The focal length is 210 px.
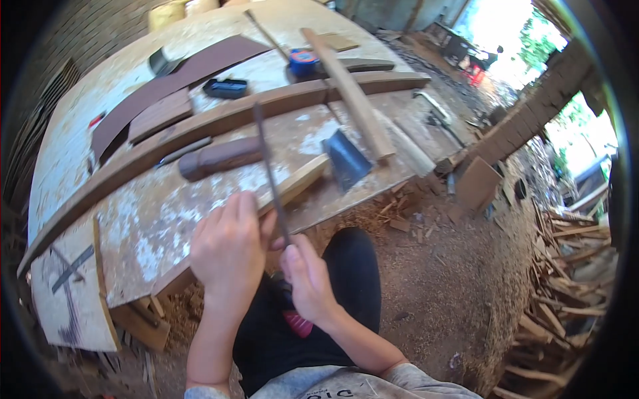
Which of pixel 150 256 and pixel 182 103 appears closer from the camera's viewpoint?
pixel 150 256

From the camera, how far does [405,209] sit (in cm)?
116.7

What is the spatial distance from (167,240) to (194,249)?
0.153 meters

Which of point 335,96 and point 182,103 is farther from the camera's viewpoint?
point 335,96

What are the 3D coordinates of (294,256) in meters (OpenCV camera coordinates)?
(-0.026, 0.070, 0.247)

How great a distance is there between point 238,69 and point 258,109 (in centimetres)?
21.1

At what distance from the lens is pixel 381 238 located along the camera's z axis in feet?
3.679

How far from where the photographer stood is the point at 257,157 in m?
0.341

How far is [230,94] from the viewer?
0.389 metres

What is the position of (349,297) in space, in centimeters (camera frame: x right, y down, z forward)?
(8.3, 23.6, 45.3)

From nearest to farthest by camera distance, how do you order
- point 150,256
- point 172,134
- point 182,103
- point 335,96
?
point 150,256, point 172,134, point 182,103, point 335,96

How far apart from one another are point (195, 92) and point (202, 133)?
0.155 metres

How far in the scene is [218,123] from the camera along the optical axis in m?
0.325

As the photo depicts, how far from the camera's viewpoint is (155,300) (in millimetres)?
743

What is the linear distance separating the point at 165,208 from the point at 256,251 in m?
0.211

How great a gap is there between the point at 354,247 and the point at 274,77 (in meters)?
0.475

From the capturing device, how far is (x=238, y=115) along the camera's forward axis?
0.343 meters

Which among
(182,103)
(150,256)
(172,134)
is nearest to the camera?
(150,256)

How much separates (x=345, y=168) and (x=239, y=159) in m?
0.184

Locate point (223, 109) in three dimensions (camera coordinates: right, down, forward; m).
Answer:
(-0.167, -0.165, 0.320)

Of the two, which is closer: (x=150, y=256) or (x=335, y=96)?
(x=150, y=256)

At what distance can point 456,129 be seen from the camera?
1.546 feet

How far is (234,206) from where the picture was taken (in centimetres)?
20.9
